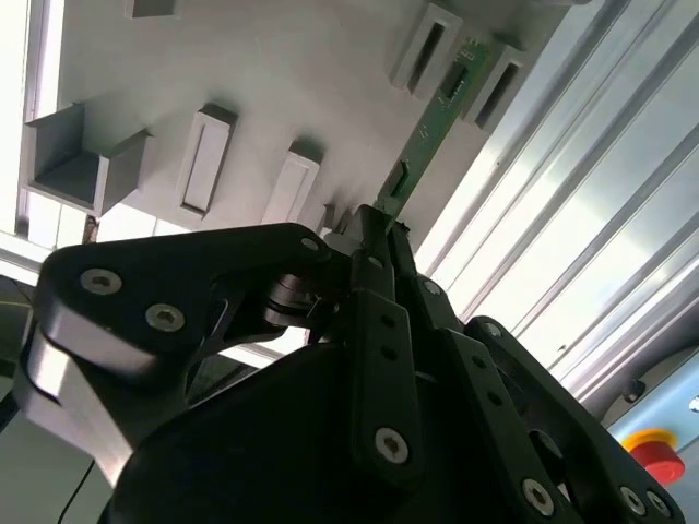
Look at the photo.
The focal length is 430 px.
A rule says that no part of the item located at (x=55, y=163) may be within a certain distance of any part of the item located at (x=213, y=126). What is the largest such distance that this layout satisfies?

2.0 cm

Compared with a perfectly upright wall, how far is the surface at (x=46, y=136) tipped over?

4°

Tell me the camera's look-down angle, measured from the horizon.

58°

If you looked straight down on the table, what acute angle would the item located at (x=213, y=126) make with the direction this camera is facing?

24°

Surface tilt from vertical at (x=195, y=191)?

86°

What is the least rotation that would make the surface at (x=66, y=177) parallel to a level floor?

84°

